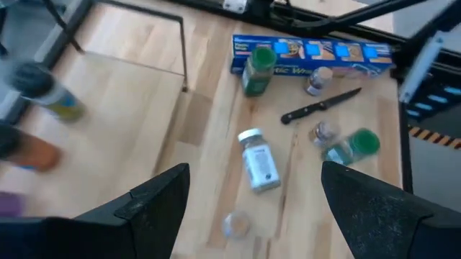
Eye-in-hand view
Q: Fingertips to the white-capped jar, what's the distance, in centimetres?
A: Estimated at 28.8 cm.
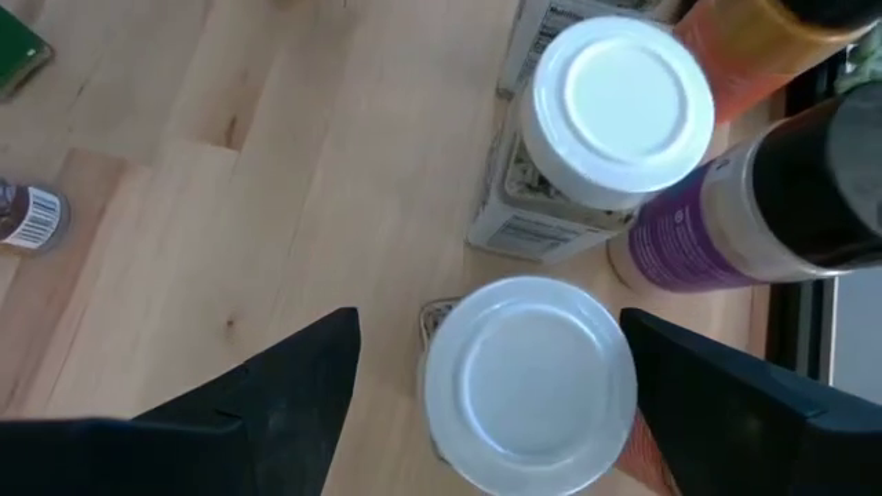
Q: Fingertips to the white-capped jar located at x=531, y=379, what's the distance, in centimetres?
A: Estimated at 2.2 cm.
